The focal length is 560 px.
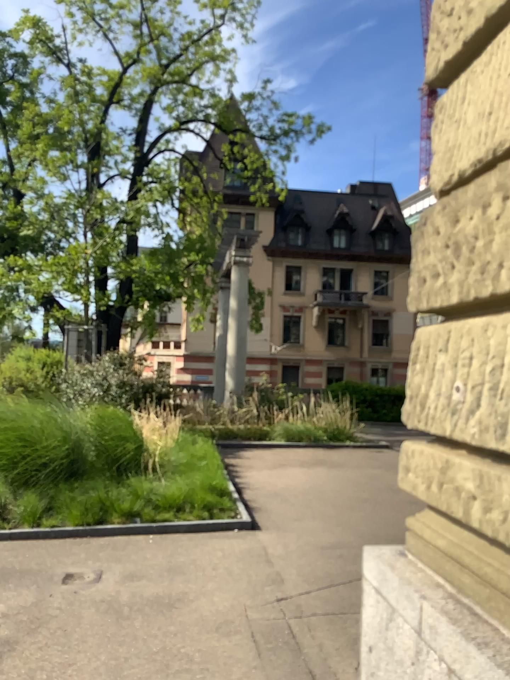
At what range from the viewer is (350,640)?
122 inches

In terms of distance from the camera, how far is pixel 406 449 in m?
2.31

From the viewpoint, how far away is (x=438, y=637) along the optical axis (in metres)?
1.84

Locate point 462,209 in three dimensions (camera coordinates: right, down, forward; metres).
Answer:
(0.75, -0.44, 2.04)

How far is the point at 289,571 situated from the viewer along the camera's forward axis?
411 cm

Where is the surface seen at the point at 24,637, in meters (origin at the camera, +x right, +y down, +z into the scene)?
(-1.29, 1.71, 3.16)

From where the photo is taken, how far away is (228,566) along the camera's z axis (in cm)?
428

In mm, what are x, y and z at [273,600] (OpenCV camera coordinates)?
(127, 1733, 3646)

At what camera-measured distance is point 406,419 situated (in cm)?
239

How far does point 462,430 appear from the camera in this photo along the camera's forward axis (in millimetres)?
1999

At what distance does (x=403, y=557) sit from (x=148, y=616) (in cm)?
187

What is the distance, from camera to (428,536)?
2209 millimetres

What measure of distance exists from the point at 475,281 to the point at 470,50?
895mm

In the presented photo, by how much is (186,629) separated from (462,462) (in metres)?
2.15

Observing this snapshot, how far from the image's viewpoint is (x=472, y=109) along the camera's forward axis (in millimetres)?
2104
